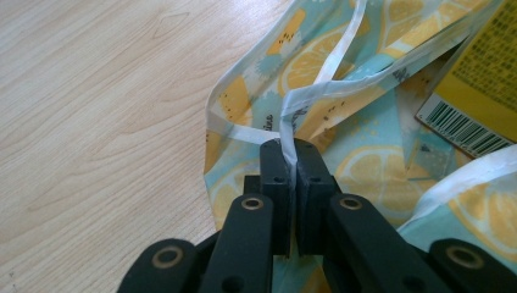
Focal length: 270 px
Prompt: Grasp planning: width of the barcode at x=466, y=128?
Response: 0.011 m

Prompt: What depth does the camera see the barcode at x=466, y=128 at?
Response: That's 0.109 m.

